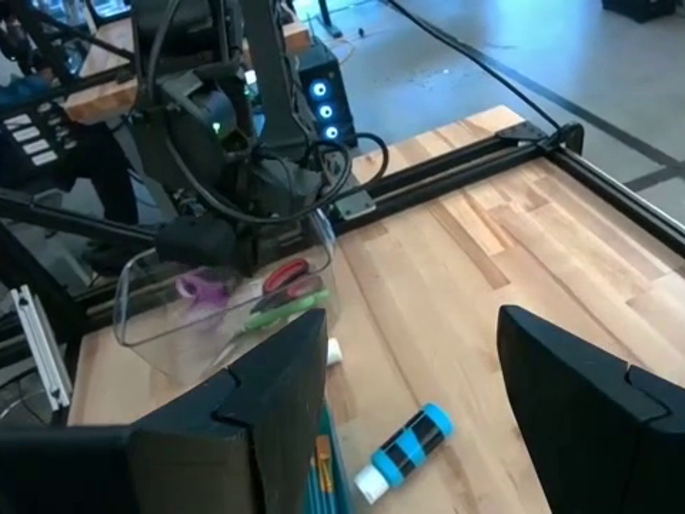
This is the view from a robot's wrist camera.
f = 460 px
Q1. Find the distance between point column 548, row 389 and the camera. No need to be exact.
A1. 80 millimetres

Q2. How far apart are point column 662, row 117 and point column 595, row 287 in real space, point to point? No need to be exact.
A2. 2130 millimetres

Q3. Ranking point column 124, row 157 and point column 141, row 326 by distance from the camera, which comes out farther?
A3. point column 124, row 157

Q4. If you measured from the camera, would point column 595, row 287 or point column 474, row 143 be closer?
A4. point column 595, row 287

